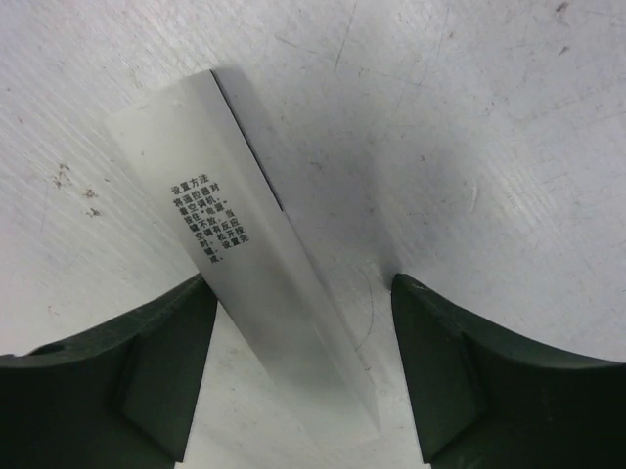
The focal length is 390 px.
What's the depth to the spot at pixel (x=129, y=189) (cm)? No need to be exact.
14 cm

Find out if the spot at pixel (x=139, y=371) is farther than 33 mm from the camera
yes

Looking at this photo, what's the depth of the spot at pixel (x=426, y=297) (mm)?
114 mm

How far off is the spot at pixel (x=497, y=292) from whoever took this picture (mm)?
150 mm

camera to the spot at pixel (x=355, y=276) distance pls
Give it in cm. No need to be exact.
15 cm

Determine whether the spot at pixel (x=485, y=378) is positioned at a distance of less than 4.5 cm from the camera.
no

